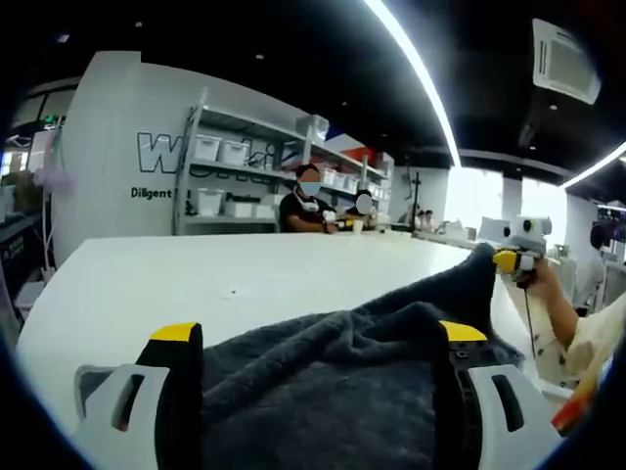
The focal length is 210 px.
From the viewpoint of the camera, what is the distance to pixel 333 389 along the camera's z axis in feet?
0.583

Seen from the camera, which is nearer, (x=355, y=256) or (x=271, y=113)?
(x=355, y=256)

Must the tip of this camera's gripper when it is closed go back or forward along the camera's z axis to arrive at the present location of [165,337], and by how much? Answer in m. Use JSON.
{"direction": "back", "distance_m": 0.044}

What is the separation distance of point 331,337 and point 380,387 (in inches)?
3.59

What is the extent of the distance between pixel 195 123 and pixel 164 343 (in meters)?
2.095

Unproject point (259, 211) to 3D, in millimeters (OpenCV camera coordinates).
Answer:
(-676, -267, 2383)

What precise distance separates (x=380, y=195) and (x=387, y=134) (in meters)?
1.506

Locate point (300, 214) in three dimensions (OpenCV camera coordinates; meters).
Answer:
(-0.136, -0.166, 1.740)

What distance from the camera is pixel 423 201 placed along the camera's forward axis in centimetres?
585.3

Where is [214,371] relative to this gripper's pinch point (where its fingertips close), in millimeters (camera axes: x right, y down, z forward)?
(-109, 99, 45)

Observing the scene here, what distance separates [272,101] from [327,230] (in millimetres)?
2566

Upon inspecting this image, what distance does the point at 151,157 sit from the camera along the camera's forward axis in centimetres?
168.7

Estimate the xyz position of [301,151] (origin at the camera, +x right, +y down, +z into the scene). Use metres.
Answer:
(-0.248, -1.359, 3.199)

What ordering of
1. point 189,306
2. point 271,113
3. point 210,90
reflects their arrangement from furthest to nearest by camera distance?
point 271,113 > point 210,90 > point 189,306

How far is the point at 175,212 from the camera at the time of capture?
204.7cm

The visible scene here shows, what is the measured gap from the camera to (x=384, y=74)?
2155 mm

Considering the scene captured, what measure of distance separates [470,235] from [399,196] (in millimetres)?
2860

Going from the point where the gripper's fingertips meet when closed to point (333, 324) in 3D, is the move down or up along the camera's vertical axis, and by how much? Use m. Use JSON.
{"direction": "down", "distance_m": 0.067}

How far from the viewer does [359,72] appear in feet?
7.220

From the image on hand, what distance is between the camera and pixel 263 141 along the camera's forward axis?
2.817 m

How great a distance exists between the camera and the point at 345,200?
14.737 feet

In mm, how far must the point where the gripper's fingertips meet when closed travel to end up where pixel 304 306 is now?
271

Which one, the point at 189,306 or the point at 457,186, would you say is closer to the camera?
the point at 189,306

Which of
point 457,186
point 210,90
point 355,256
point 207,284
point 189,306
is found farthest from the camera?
point 457,186

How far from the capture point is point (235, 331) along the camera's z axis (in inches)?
10.45

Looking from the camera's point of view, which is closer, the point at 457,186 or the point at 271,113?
the point at 271,113

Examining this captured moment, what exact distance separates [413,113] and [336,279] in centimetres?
391.4
